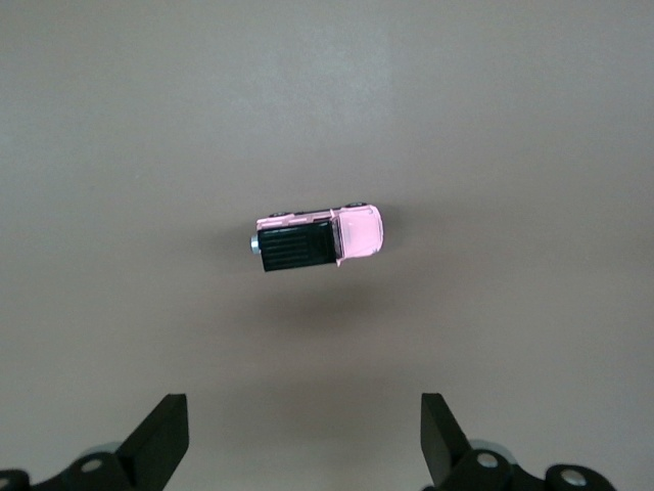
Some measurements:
[INFO] the pink jeep toy range from camera (centimetres): 37.8
[INFO] approx. length of the pink jeep toy (centimetres): 13.0
[INFO] width (the pink jeep toy) (centimetres): 5.2
